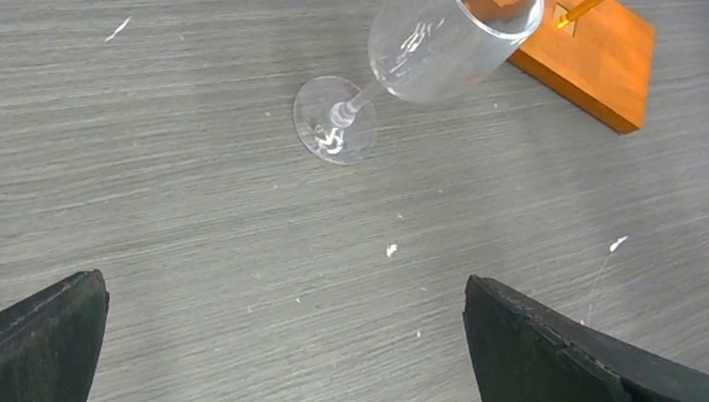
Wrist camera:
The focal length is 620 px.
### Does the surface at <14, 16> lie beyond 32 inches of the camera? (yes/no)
no

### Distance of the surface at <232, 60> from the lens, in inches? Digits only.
16.8

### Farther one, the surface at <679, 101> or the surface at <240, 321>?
surface at <679, 101>

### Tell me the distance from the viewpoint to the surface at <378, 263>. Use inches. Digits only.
17.4

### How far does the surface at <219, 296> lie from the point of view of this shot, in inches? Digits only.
15.0

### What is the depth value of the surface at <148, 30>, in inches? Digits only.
15.9

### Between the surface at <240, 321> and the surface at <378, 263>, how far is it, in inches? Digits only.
4.4

